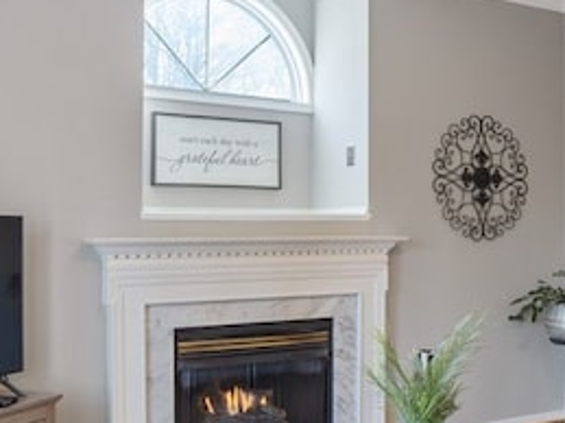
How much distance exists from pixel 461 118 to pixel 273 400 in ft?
6.73

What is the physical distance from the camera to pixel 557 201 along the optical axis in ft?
16.9

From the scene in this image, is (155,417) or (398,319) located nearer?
(155,417)

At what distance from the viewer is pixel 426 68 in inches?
185

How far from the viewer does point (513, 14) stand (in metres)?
5.02

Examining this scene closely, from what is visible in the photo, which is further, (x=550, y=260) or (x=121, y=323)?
(x=550, y=260)

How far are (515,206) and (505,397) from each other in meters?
1.25

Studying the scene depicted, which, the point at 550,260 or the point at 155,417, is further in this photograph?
the point at 550,260

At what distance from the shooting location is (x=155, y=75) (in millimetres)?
4622

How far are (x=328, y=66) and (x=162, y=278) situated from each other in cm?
180

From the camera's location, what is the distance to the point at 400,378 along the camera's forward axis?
234 centimetres

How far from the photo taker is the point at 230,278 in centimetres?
406

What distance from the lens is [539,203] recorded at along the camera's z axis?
509 centimetres

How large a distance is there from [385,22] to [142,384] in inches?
95.5

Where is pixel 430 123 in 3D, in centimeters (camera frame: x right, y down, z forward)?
(90, -53, 472)

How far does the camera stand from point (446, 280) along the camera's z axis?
4744 millimetres

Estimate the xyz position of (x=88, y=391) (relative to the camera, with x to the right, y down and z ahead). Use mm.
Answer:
(-910, 857, 3797)

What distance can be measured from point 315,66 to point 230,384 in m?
2.08

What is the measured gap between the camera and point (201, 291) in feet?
13.1

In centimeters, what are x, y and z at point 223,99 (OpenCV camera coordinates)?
(-33, -66, 473)

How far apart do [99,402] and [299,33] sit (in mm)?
2551
